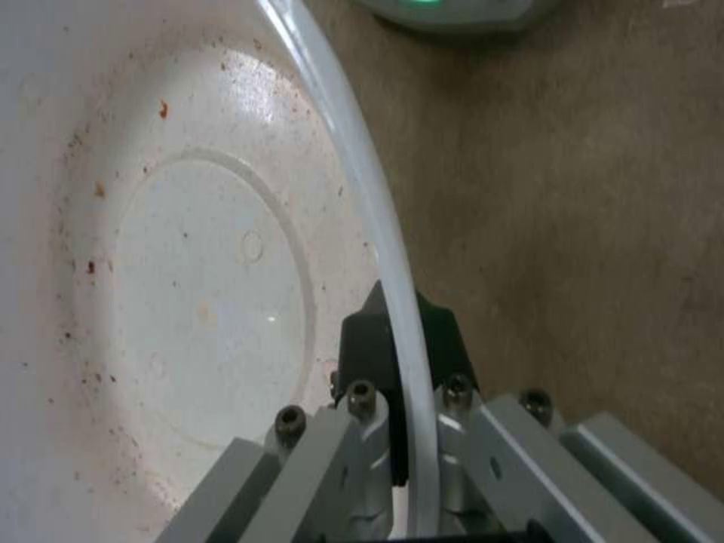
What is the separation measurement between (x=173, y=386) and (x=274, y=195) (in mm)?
91

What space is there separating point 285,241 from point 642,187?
644 millimetres

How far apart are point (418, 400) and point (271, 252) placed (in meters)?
0.097

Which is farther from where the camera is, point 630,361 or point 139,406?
point 630,361

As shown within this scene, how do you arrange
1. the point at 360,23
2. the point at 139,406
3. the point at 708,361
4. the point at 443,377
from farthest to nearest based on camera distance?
the point at 360,23, the point at 708,361, the point at 139,406, the point at 443,377

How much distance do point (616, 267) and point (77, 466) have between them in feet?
2.338

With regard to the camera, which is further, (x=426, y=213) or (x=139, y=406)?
(x=426, y=213)

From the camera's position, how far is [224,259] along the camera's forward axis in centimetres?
16.7

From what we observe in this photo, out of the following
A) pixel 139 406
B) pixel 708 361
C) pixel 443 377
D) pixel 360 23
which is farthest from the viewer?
pixel 360 23

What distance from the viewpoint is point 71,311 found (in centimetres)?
18.4

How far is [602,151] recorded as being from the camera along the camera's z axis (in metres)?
0.592

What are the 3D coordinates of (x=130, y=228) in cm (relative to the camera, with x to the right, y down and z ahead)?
(-11.3, -1.6, 17.8)

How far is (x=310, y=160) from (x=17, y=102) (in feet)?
0.415

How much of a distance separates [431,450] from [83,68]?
7.20 inches

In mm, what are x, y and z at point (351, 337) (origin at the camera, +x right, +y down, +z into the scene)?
(-3, 15, 110)

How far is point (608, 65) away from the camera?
0.573 metres

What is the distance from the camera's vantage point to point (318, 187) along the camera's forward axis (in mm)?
155

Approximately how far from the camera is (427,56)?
2.227 feet

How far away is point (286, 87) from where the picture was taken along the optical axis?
15.0 centimetres

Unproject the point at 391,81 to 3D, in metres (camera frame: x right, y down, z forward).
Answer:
(0.060, -0.279, 0.712)

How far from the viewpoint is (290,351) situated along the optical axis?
0.541 feet

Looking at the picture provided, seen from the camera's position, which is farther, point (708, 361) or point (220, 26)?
point (708, 361)

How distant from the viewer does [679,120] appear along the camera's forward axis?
0.547 metres
